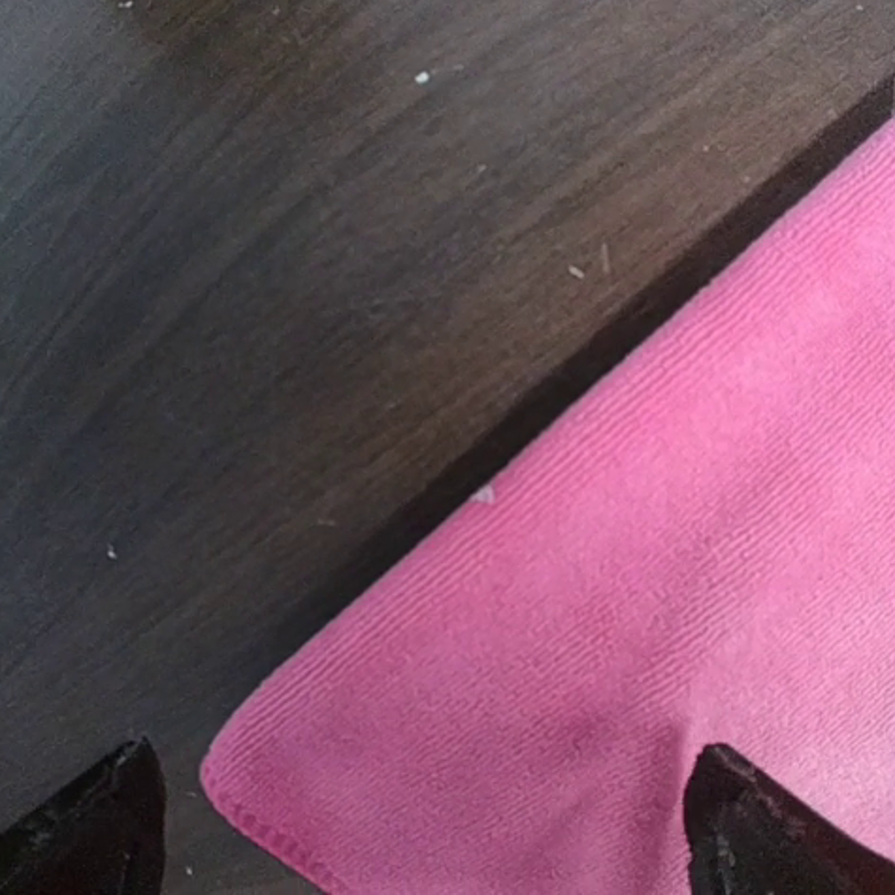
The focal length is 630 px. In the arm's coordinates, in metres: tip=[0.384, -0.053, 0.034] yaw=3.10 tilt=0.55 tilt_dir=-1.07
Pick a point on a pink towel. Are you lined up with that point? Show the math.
Pink towel: at (747, 551)
Going straight down, the gripper lands at: (453, 750)
Offset right in the picture ~ 0.051 m
Offset up in the picture ~ 0.039 m
Picture right, in the arm's axes = (cos(yaw), sin(yaw)) = (cos(3.10), sin(3.10)) = (-0.999, 0.042)
Picture up, in the arm's axes = (-sin(yaw), cos(yaw)) = (-0.042, -0.999)
Move = offset right * picture right + offset up * picture up = 0.051 * (-0.999, 0.042) + 0.039 * (-0.042, -0.999) = (-0.053, -0.037) m
Goal = tip + move = (0.384, -0.053) + (-0.053, -0.037) = (0.331, -0.090) m
Distance to move = sqrt((-0.053)**2 + (-0.037)**2) = 0.065 m
Lined up (within 0.02 m)? 0.065 >= 0.02, so no
